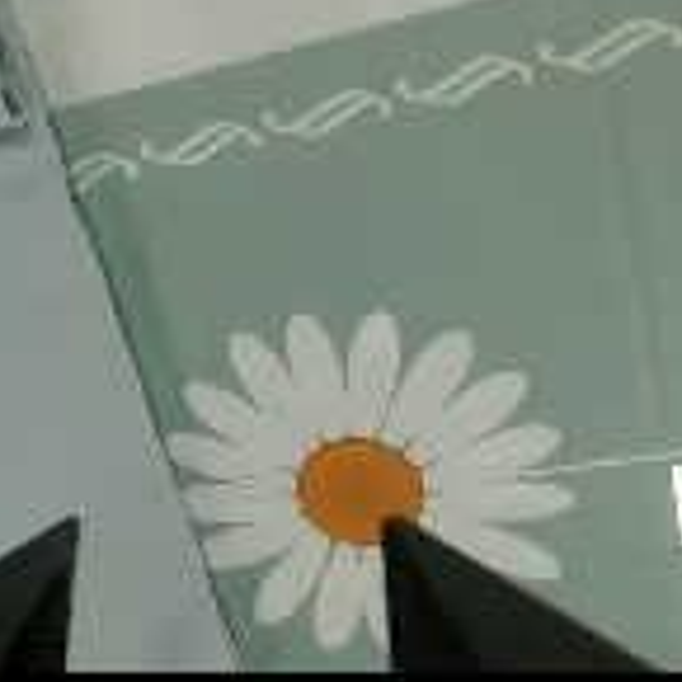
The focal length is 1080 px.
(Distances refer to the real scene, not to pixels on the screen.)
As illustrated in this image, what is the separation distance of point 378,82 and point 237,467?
13.0 cm

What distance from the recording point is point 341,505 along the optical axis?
34.6 centimetres

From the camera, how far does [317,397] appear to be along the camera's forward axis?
329mm

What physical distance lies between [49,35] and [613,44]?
0.148 metres

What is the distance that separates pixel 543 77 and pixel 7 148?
149 millimetres

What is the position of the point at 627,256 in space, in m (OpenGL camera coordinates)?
(0.077, 0.023, -0.303)

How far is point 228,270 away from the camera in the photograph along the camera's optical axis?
312 mm

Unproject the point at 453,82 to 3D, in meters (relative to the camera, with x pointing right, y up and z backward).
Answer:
(0.029, 0.067, -0.285)

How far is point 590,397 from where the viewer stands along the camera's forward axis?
0.322m

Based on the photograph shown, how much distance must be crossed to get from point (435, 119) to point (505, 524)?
0.131 meters

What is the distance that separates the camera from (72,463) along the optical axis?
1.139 feet

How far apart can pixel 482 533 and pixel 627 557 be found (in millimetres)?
45

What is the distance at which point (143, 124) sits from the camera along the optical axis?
0.972 feet

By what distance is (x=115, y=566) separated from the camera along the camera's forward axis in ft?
1.200

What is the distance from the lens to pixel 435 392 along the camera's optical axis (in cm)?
32.5

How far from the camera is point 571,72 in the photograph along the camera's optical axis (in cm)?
28.3

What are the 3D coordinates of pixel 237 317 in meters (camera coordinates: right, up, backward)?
(-0.031, 0.007, -0.319)
